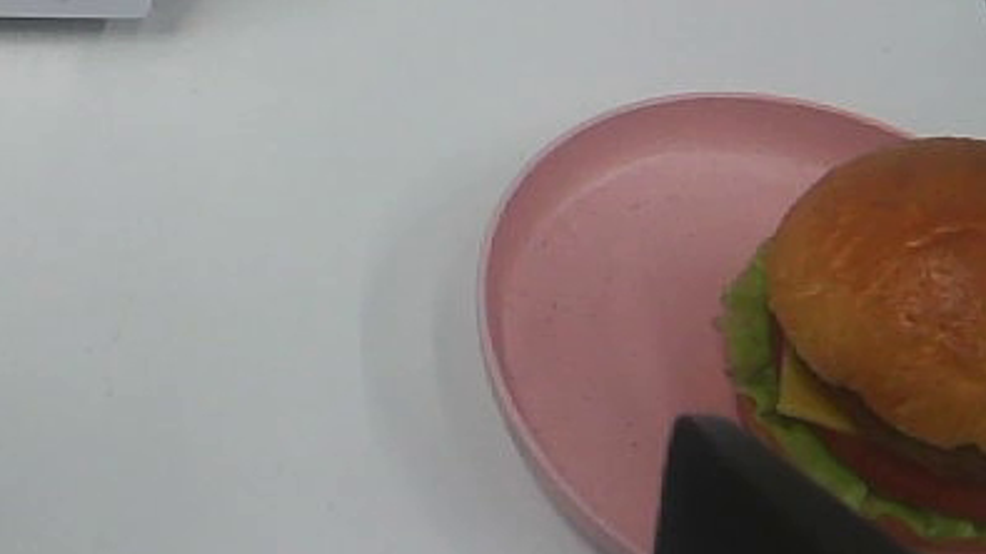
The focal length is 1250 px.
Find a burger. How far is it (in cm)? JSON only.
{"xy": [919, 328], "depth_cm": 31.1}
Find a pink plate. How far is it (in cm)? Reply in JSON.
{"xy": [625, 230], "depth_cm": 45.0}
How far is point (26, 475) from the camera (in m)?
0.39
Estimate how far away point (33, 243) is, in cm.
45.7
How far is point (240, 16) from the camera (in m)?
0.55
